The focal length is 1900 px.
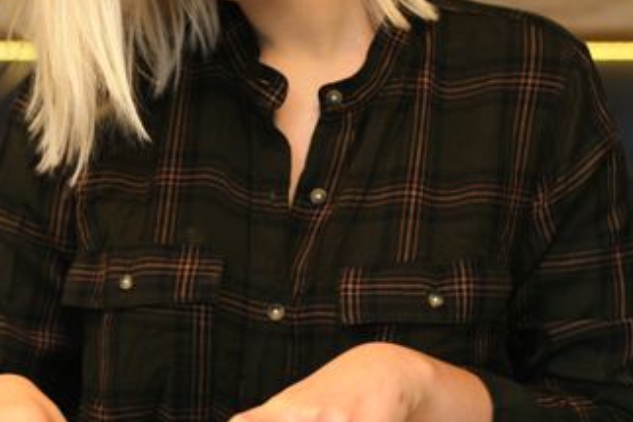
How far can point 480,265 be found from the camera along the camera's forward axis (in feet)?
5.59

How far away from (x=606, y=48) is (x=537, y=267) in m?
1.48

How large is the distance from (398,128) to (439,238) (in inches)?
4.9

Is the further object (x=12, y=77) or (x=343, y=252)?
(x=12, y=77)

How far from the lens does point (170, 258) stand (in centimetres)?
174

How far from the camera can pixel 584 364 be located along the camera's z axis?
1.69 metres

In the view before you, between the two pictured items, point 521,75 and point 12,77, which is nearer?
point 521,75

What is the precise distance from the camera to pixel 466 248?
67.4 inches

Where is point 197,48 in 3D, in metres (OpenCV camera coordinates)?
(-0.12, -0.16, 1.86)

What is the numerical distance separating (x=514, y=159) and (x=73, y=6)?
1.41 ft

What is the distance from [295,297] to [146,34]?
12.3 inches

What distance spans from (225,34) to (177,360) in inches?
13.0

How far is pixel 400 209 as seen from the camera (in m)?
1.74

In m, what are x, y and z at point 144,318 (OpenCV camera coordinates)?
(-0.16, 0.10, 1.74)

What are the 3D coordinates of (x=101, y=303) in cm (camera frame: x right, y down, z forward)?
(-20, 9, 175)

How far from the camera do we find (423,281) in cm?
169

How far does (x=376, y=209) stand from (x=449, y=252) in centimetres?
8

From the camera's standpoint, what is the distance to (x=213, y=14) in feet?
6.07

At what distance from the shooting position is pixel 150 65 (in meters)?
1.86

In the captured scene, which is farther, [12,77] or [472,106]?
[12,77]

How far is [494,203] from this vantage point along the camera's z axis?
1.73 meters
